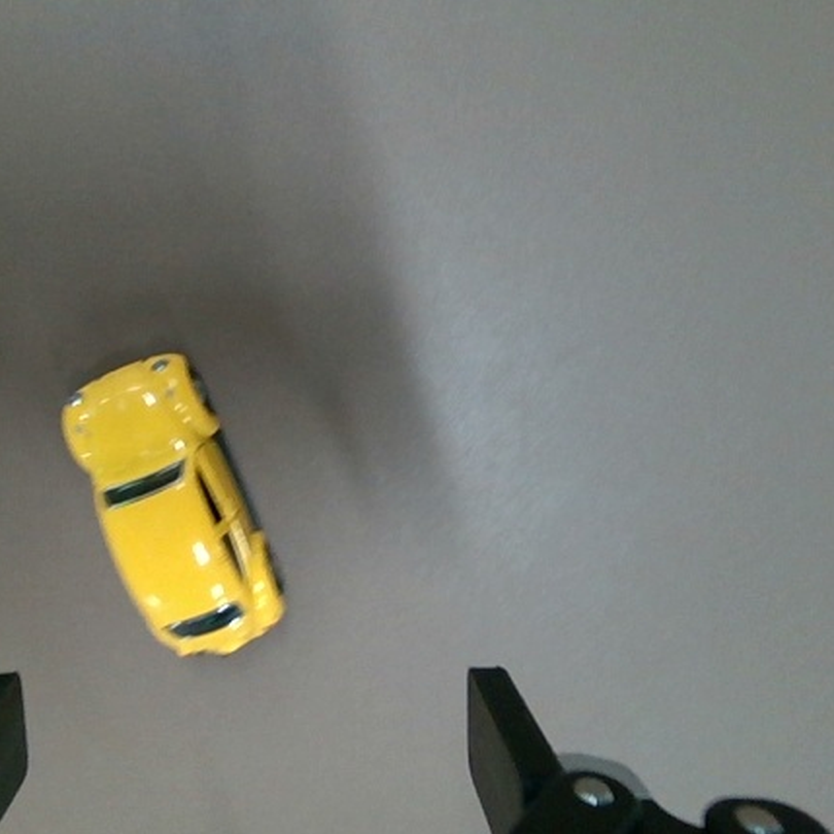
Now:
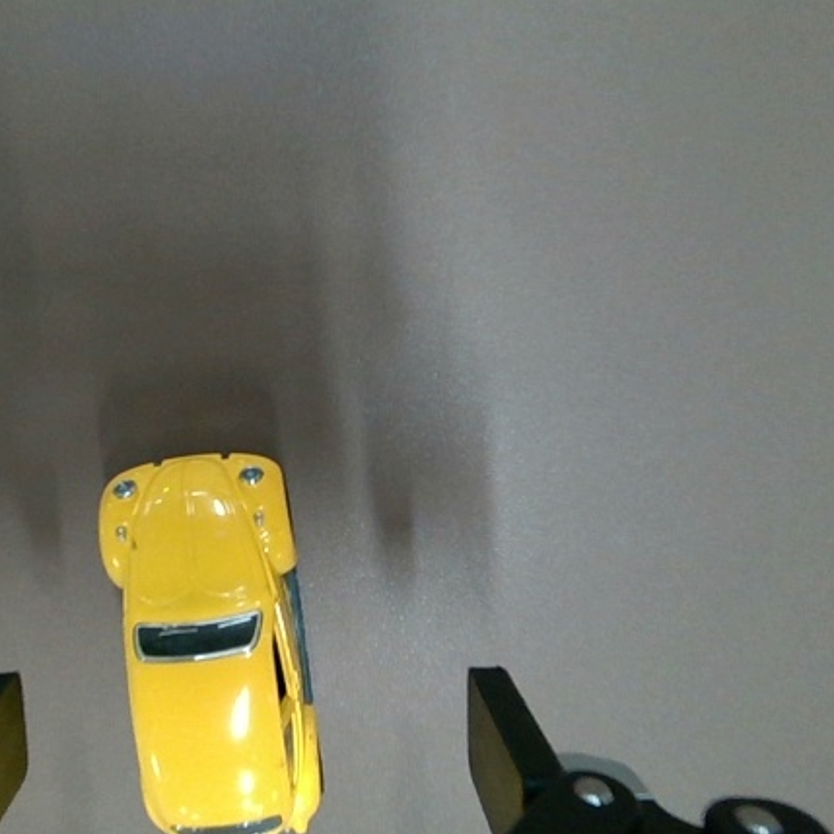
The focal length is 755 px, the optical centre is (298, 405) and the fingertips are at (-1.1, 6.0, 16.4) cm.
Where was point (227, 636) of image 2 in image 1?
[163, 478]
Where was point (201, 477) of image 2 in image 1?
[128, 377]
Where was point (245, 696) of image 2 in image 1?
[185, 516]
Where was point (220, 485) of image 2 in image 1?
[140, 379]
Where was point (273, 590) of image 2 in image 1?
[193, 444]
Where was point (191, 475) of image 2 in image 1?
[121, 378]
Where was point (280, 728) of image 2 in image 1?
[216, 535]
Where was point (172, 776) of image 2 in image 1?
[150, 588]
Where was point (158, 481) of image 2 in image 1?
[99, 388]
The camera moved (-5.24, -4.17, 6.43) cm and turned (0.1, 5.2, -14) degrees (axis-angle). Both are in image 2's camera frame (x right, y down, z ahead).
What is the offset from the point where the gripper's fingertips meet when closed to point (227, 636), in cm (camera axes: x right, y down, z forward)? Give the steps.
In image 1: (163, 478)
Lens distortion: small
With the camera's turn undone = (163, 478) rotated by (-0.1, -5.2, 14) degrees = (77, 437)
Parallax in y = 437 - 636 = -199 px
Pixels from centre = 437 - 405 = 32 px
Depth = (focal length * move down - pixels from centre * move ahead) / parallax = (755 * (-4.17) - 32 * 6.43) / (-199) = (-3148.35 - 205.76) / (-199) = -3354.11 / (-199) = 16.9 cm
Right of the camera = (x - centre x) * depth / focal length = (227 - 298) * 16.9 / 755 = -1.6 cm
Down from the camera = (y - centre y) * depth / focal length = (636 - 405) * 16.9 / 755 = 5.2 cm
From the fingertips = (right, down, depth) - fingertips = (-1.6, 5.2, 16.9) - (-1.1, 6.0, 16.4) = (-0.5, -0.8, 0.5) cm
Between the fingers? maybe
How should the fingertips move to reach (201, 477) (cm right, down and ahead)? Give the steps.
In image 1: (128, 377)
Lens distortion: small
With the camera's turn undone = (128, 377) rotated by (-0.1, -5.2, 14) degrees = (67, 328)
Parallax in y = 328 - 477 = -149 px
Pixels from centre = 328 - 405 = -77 px
Depth = (focal length * move down - pixels from centre * move ahead) / parallax = (755 * (-4.17) - (-77) * 6.43) / (-149) = (-3148.35 - (-495.11)) / (-149) = -2653.24 / (-149) = 17.8 cm
Right of the camera = (x - centre x) * depth / focal length = (201 - 298) * 17.8 / 755 = -2.3 cm
Down from the camera = (y - centre y) * depth / focal length = (477 - 405) * 17.8 / 755 = 1.7 cm
From the fingertips = (right, down, depth) - fingertips = (-2.3, 1.7, 17.8) - (-1.1, 6.0, 16.4) = (-1.2, -4.3, 1.4) cm
Between the fingers? no
